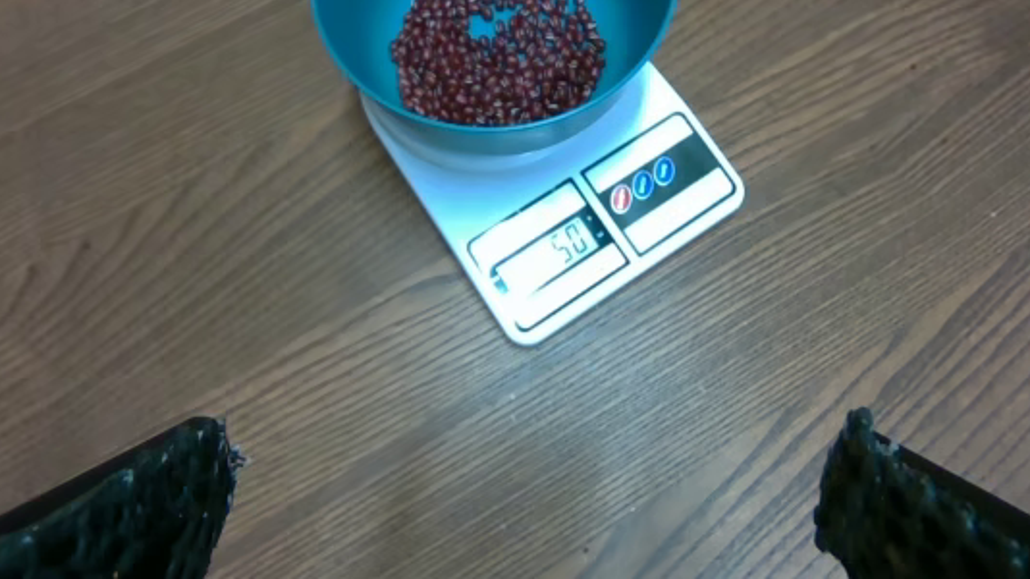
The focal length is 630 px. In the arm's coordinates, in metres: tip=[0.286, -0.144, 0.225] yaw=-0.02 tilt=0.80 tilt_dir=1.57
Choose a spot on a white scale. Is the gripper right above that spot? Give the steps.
White scale: pixel (562, 219)
Spot straight below the gripper: (539, 456)
Offset right in the picture: about 0.011 m
Offset up in the picture: about 0.118 m
Picture right, in the arm's axes = (cos(yaw), sin(yaw)) = (cos(-0.02), sin(-0.02)) = (1.000, -0.020)
Picture up, in the arm's axes = (-sin(yaw), cos(yaw)) = (0.020, 1.000)
Move = offset right * picture right + offset up * picture up = 0.011 * (1.000, -0.020) + 0.118 * (0.020, 1.000) = (0.013, 0.118) m
Goal = tip + move = (0.286, -0.144) + (0.013, 0.118) = (0.299, -0.026) m
Distance to move = sqrt(0.013^2 + 0.118^2) = 0.119 m
Lined up (within 0.02 m)? 0.119 >= 0.02, so no
